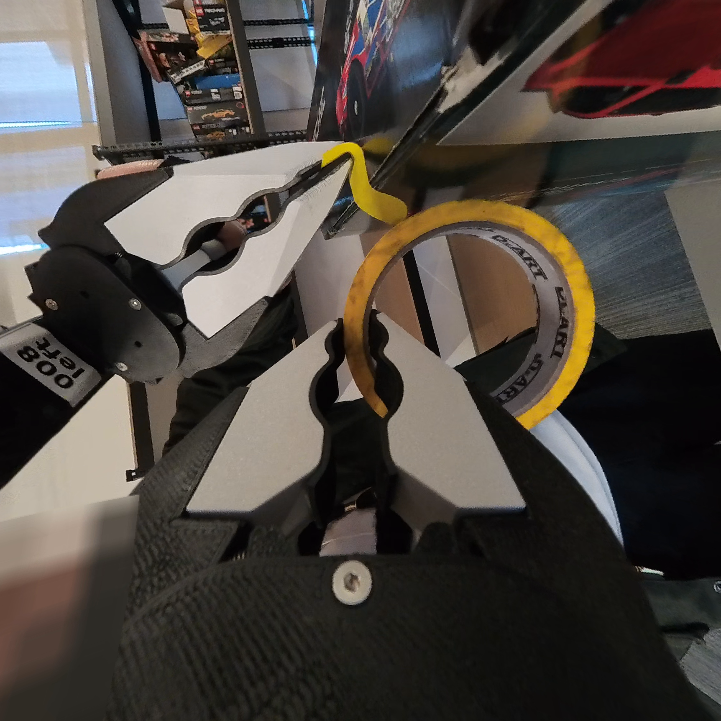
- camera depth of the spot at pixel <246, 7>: 215.4 cm
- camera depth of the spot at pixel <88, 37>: 138.1 cm
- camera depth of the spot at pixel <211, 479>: 7.1 cm
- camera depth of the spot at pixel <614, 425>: 44.6 cm
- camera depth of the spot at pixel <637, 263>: 114.0 cm
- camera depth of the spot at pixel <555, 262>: 12.1 cm
